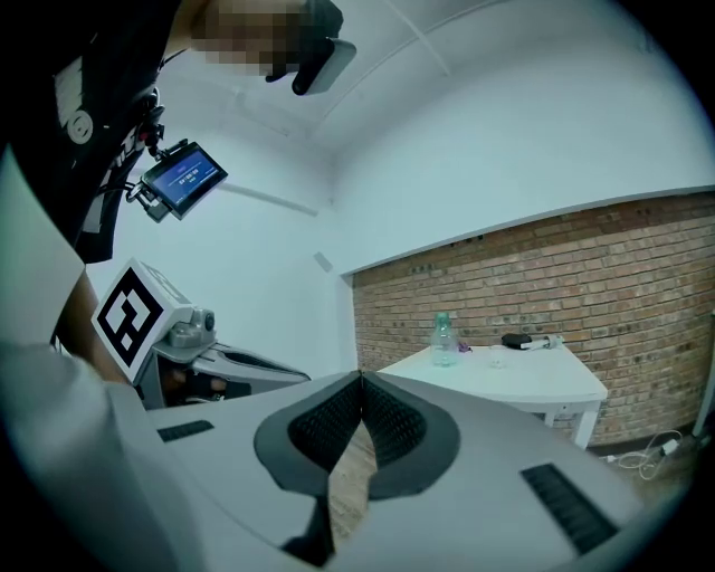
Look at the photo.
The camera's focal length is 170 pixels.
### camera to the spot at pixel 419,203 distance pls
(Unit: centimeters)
Maybe 108.9 centimeters.

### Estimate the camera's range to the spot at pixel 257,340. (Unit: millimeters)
Close to 1212 millimeters.

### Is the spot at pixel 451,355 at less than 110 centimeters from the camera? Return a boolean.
true

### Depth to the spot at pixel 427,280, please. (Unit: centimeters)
Around 118.1 centimeters.

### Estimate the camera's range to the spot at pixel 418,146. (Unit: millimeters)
Estimated at 1084 millimeters.

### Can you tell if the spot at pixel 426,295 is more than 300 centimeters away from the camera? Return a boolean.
false

